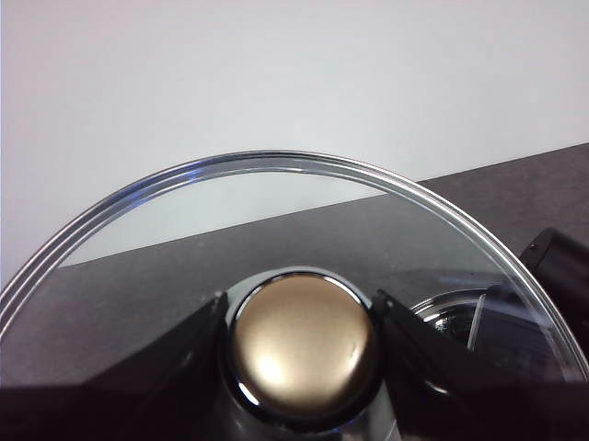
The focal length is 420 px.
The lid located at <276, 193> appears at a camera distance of 33.8 inches.
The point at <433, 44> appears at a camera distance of 29.2 inches.
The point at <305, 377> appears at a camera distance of 4.1 inches.
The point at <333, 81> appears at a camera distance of 29.6 inches.
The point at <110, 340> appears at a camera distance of 26.4 inches.
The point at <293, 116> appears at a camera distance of 30.5 inches.
